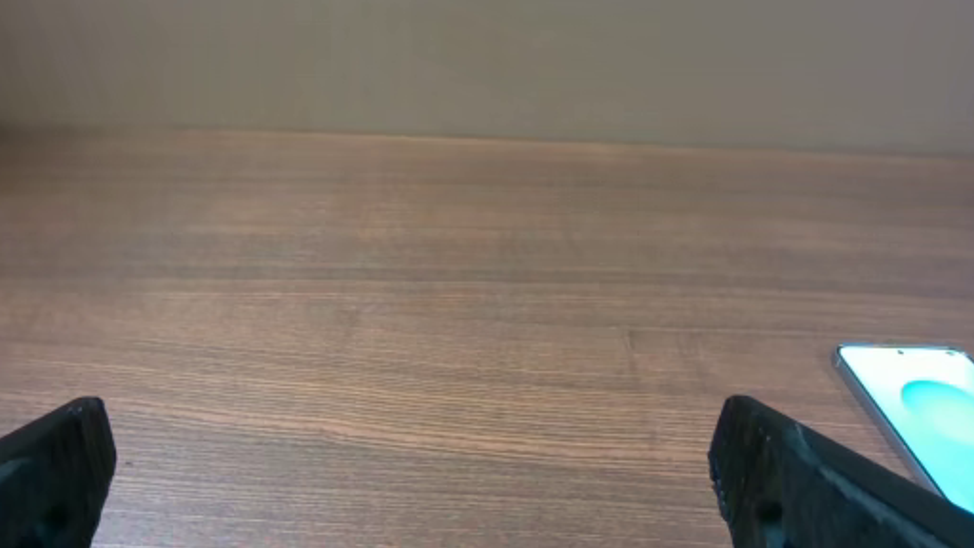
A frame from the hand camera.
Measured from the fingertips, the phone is 34.5cm away.
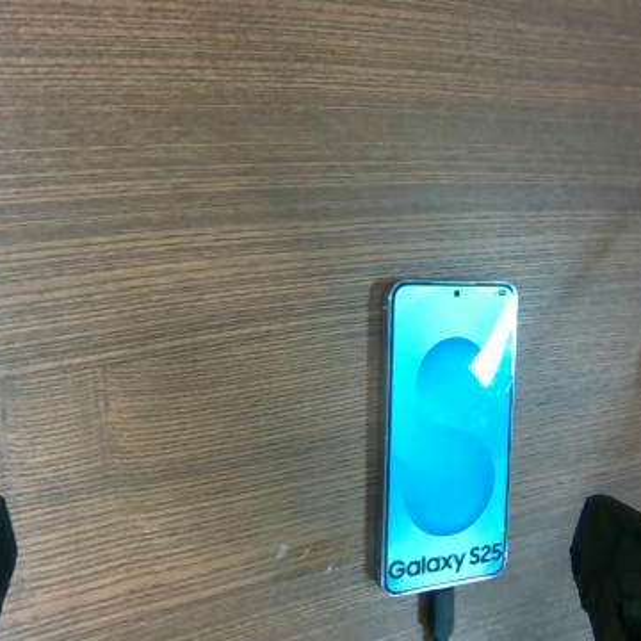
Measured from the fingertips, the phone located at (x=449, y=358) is 18.7cm away.
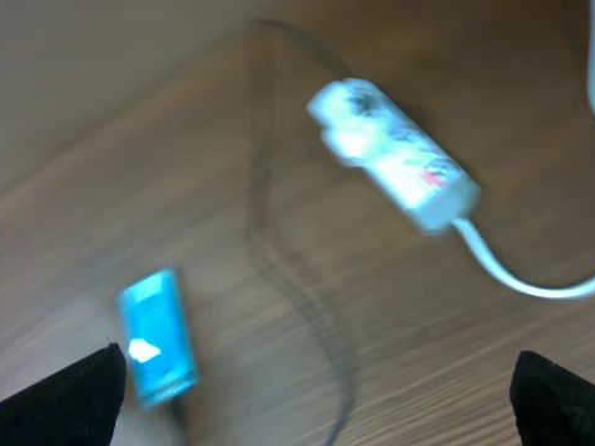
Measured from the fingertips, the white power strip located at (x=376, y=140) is 34.3cm away.
